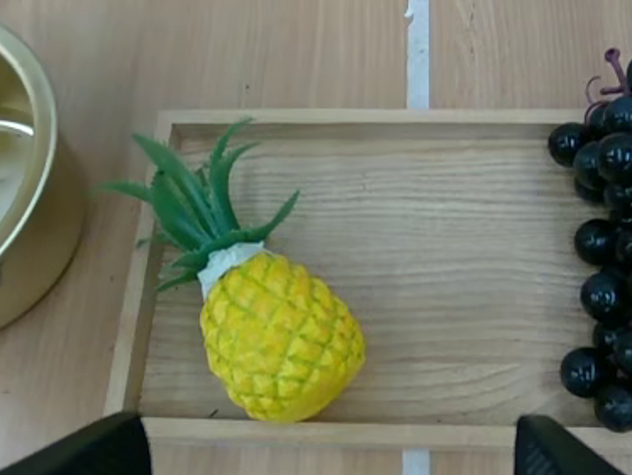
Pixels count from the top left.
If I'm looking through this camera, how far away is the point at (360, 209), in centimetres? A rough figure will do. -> 32 cm
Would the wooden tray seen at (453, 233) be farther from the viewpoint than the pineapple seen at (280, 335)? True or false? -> True
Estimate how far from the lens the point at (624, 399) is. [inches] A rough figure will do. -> 9 in
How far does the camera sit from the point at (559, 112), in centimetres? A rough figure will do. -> 31 cm
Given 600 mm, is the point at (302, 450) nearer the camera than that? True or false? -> True
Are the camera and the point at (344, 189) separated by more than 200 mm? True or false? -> True
